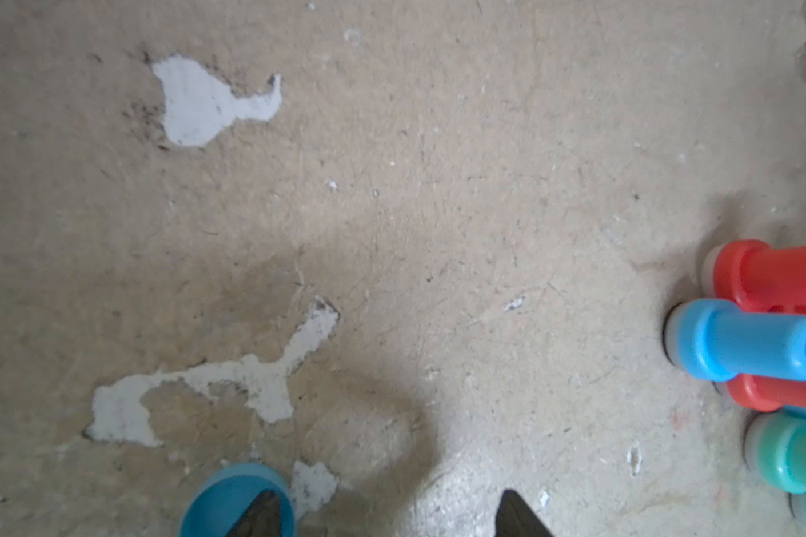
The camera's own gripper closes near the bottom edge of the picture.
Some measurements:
**Find the offset of the small round blue plastic cap at (227, 493) from the fingertip point, expressed in the gripper frame. In millimetres, please. Use a full sentence.**
Relative to the gripper's fingertips, the small round blue plastic cap at (227, 493) is positioned 40 millimeters left, 7 millimeters up and 0 millimeters forward.

